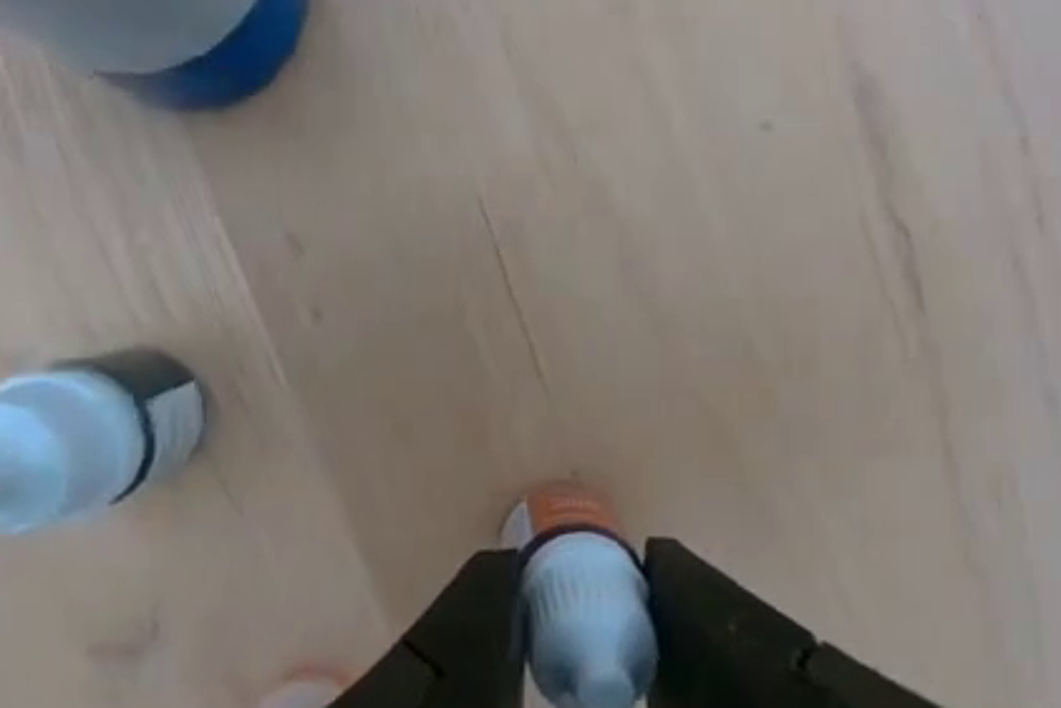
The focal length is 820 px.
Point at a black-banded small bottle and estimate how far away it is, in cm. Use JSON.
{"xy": [84, 429], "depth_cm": 9.0}
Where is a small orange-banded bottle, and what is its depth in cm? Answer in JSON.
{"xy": [593, 646], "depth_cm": 8.5}
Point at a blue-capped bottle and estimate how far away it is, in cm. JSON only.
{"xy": [185, 36], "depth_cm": 9.2}
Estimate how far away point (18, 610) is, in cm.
13.3
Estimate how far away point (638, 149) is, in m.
0.126
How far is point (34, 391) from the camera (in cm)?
9.1
